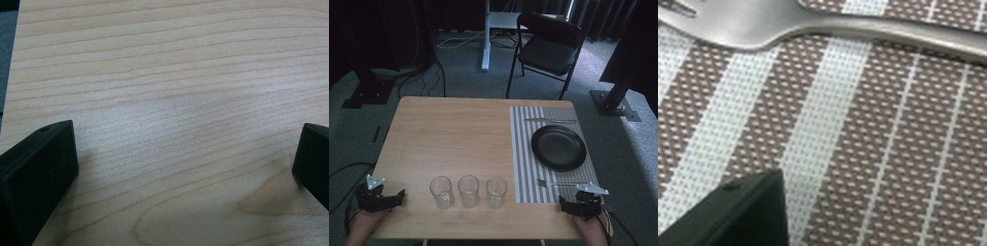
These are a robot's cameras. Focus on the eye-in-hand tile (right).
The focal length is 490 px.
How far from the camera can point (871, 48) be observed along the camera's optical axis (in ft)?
0.417

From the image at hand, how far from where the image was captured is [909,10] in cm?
13.1

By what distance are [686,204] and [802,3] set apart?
6.1 cm

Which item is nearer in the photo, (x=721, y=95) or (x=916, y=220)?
(x=916, y=220)

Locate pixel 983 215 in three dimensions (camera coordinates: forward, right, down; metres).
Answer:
(0.099, 0.034, 0.020)

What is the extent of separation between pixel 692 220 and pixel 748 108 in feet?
0.172

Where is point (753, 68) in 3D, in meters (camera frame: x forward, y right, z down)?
(0.131, -0.016, -0.013)

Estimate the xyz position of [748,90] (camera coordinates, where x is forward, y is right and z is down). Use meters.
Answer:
(0.128, -0.017, -0.008)

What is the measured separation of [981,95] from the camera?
11.4 cm

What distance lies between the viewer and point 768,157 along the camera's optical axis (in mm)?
117

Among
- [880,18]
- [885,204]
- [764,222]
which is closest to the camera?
[764,222]

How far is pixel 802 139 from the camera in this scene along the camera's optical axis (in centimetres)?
11.8

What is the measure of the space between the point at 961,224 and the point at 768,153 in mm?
47

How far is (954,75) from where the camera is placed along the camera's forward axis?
0.118m

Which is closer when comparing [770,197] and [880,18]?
[770,197]

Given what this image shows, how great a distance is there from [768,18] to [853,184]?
0.169 feet

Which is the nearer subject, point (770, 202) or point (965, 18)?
point (770, 202)

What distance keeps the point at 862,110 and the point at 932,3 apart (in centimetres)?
3.7

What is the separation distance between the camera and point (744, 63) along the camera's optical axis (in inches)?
5.21

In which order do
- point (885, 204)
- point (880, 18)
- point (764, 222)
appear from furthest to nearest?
point (880, 18), point (885, 204), point (764, 222)

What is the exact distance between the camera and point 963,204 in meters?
0.101

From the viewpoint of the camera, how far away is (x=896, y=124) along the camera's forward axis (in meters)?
0.115

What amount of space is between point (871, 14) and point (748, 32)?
0.032 metres
